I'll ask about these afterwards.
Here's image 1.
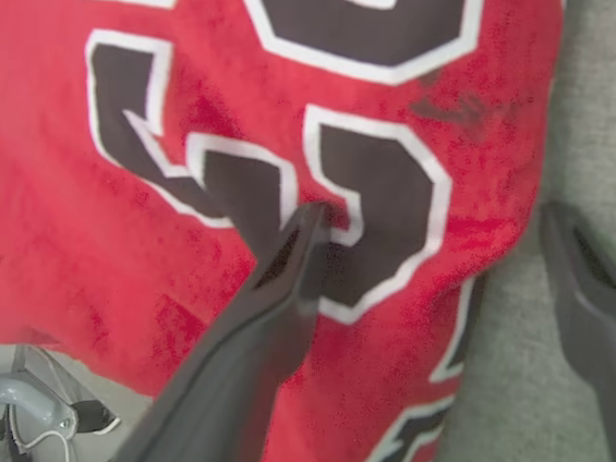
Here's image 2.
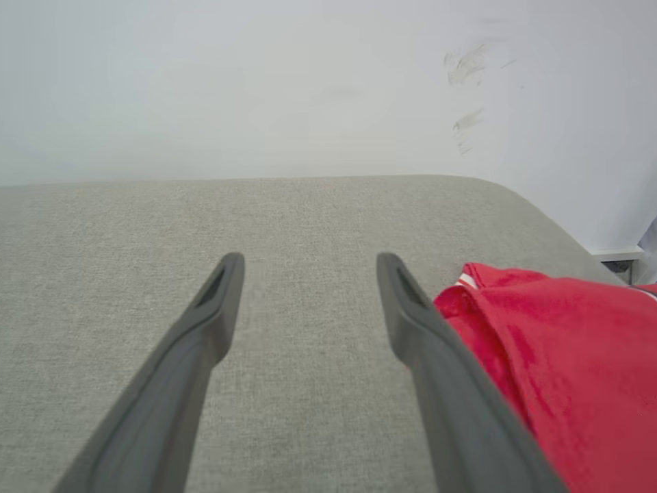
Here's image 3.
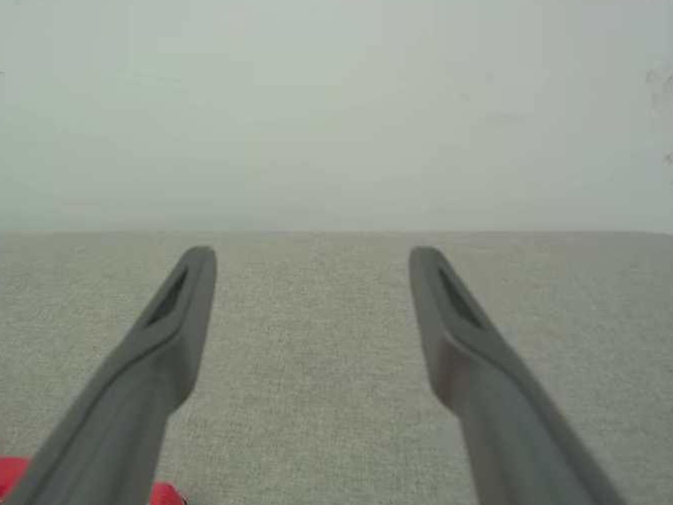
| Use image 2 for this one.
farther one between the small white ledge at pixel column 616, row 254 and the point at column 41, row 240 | The small white ledge at pixel column 616, row 254 |
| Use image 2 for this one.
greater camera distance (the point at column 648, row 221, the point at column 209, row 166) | The point at column 648, row 221 |
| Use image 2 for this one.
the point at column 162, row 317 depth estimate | 8.3 inches |
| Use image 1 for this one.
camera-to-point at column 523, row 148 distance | 3.3 inches |
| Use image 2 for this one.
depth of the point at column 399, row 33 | 18.7 inches |
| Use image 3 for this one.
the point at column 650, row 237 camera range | 19.1 inches |
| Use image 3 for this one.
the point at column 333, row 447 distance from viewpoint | 11.1 inches |
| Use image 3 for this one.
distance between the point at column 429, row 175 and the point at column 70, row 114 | 19.4 inches |
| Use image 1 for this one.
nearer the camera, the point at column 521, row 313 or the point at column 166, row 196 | The point at column 521, row 313 |
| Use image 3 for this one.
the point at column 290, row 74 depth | 23.1 inches |
